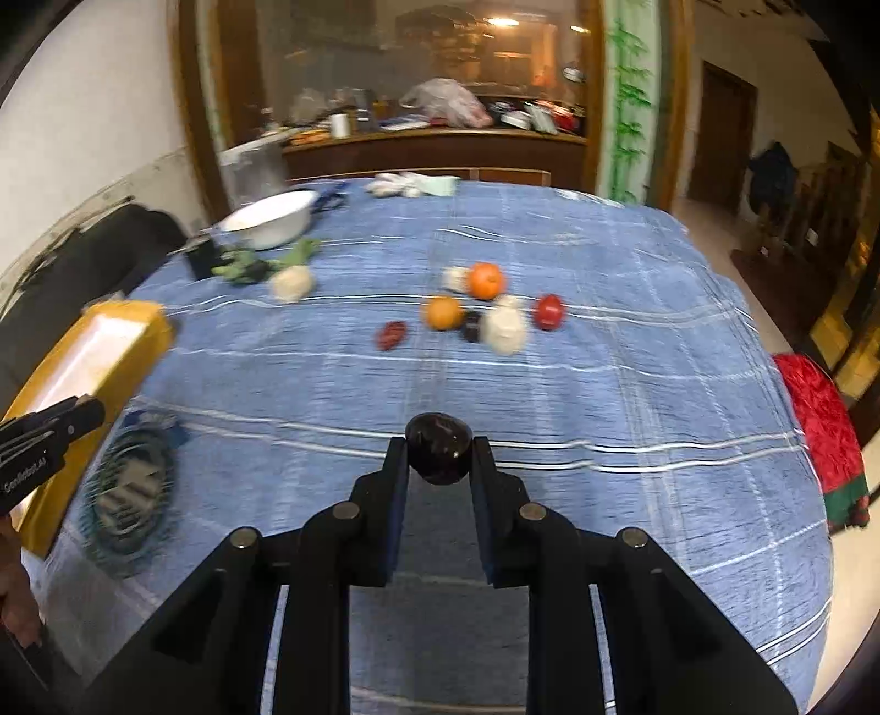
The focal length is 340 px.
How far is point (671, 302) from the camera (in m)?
0.29
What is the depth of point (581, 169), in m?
0.76
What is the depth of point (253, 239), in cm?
39.8
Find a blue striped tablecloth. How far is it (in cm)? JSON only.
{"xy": [605, 385], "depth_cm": 23.0}
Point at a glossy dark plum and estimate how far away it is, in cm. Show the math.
Pixel: (439, 449)
Endpoints: (439, 412), (439, 484)
Apparent size = 484 - 412 = 72 px
Actual size ~ 2.5 cm
Distance from the camera = focal length * actual size / apparent size = 340 * 2.5 / 72 = 11.8 cm
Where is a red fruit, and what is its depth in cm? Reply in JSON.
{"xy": [549, 311], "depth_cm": 26.4}
